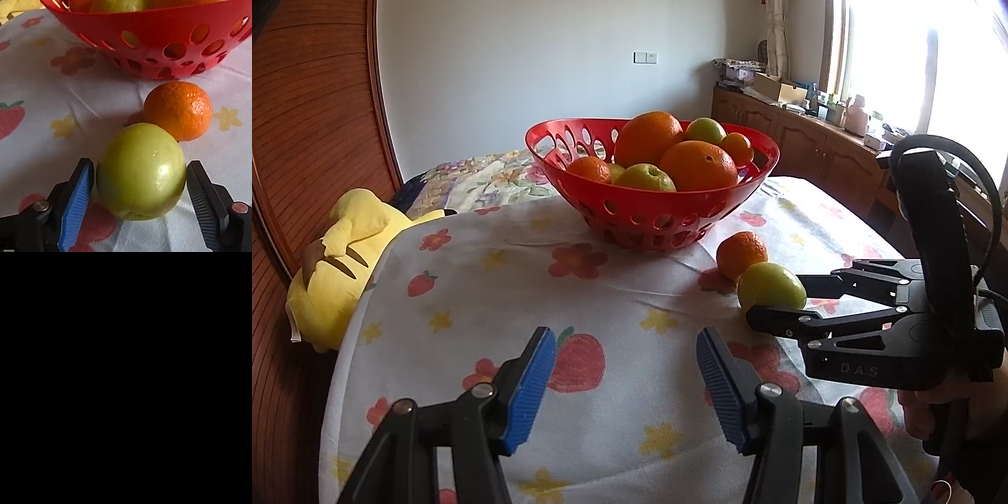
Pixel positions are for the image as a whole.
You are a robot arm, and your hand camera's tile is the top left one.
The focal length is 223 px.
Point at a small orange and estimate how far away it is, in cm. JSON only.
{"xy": [178, 110], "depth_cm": 13.0}
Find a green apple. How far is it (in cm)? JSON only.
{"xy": [141, 171], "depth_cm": 9.5}
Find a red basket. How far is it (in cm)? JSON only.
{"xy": [171, 29], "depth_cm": 11.4}
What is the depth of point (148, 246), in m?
0.110
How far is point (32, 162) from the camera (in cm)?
15.3
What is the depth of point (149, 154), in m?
0.100
